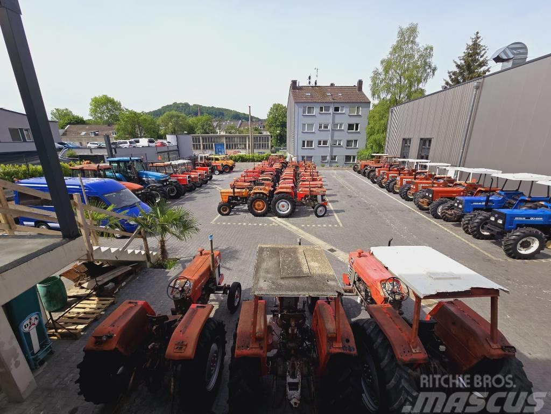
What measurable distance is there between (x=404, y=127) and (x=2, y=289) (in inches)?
1033

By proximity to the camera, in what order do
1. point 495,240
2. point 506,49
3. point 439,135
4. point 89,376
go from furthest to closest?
1. point 439,135
2. point 506,49
3. point 495,240
4. point 89,376

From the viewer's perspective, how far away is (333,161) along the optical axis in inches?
1270

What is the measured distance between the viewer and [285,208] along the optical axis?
1137 cm

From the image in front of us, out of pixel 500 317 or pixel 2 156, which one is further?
pixel 2 156

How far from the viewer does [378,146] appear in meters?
28.9

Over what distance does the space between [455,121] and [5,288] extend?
20877mm

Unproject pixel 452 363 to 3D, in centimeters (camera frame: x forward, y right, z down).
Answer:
(333, 243, 214)

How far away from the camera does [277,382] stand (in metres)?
3.81

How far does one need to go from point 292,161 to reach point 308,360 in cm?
2342

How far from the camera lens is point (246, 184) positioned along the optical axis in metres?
12.2

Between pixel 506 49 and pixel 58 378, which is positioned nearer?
pixel 58 378

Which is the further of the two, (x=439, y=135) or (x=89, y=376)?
(x=439, y=135)

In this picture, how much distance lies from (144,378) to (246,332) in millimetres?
1532

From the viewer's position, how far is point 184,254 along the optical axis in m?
7.84

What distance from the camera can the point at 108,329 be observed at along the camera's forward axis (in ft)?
10.7

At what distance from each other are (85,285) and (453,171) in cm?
1796

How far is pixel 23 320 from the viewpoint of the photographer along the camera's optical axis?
367 centimetres

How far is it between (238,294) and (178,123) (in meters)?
72.3

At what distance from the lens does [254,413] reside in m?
3.29

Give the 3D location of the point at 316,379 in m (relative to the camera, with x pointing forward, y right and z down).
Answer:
(3.79, 0.64, 2.69)

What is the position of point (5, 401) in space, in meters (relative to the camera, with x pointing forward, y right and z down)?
(3.42, -3.82, 2.75)

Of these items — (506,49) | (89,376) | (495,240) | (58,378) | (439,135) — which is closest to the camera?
(89,376)
